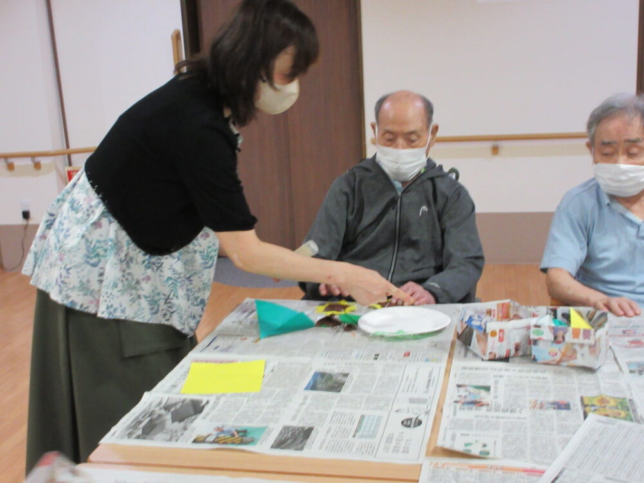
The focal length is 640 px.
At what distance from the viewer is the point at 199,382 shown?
1268mm

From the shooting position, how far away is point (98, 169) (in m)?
1.43

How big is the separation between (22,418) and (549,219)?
325cm

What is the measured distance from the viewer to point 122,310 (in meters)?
1.44

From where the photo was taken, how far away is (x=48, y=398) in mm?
1559

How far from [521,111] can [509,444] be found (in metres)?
3.44

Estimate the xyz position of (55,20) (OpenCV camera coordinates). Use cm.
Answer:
(-186, -154, 450)

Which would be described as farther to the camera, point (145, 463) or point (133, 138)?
point (133, 138)

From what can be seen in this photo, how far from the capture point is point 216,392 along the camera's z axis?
1.22 metres

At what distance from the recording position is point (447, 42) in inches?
160

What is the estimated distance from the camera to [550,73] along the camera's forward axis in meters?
4.00

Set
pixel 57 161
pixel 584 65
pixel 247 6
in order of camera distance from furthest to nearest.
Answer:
pixel 57 161 → pixel 584 65 → pixel 247 6

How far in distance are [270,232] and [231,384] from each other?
3529mm

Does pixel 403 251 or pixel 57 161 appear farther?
pixel 57 161

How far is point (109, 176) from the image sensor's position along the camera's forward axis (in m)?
1.41

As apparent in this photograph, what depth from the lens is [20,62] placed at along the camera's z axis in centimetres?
450

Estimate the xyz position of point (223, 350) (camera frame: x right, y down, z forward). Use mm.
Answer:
(-219, 244, 1438)

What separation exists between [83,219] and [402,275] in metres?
0.99

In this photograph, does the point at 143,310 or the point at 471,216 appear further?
the point at 471,216

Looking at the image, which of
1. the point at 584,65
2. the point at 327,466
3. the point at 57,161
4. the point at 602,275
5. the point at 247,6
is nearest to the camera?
the point at 327,466

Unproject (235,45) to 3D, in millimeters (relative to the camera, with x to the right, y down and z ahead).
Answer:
(-177, -401, 1316)

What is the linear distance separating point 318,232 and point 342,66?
254 cm

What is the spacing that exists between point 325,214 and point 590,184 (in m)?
0.82
